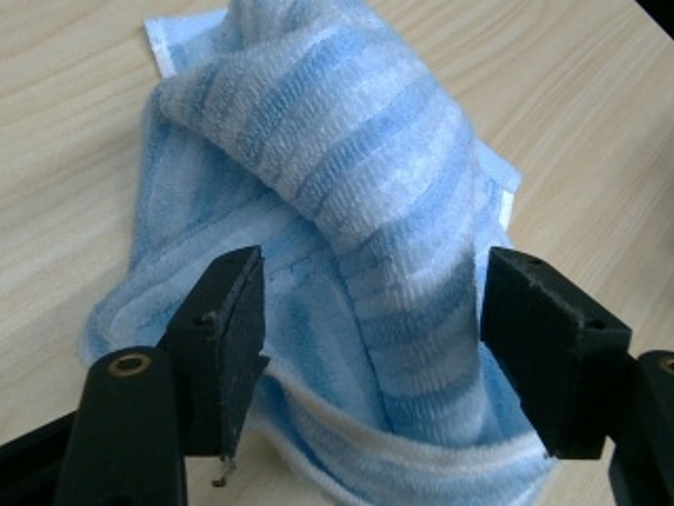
- Depth to the surface at (91, 199), please.
- 0.161 m
- delta depth the surface at (468, 114) vs the surface at (481, 445)?
- 0.131 m
- At what distance from the camera does the surface at (357, 140) appear?
- 0.104 m
- Given 0.2 m, is the surface at (567, 302) nearer the camera than that? Answer yes or no.
- yes
- How far is the surface at (401, 332) from me, looking through this camera?
- 0.105 m
- Based on this photo, what's the distance between the surface at (506, 338) and the surface at (91, 199)?
- 0.144 m
- How far is the surface at (506, 338) from where the picture was taken?
- 0.091 m
- In three-dimensional space, how far apart are the surface at (481, 445) and the surface at (401, 332)?
- 0.031 m
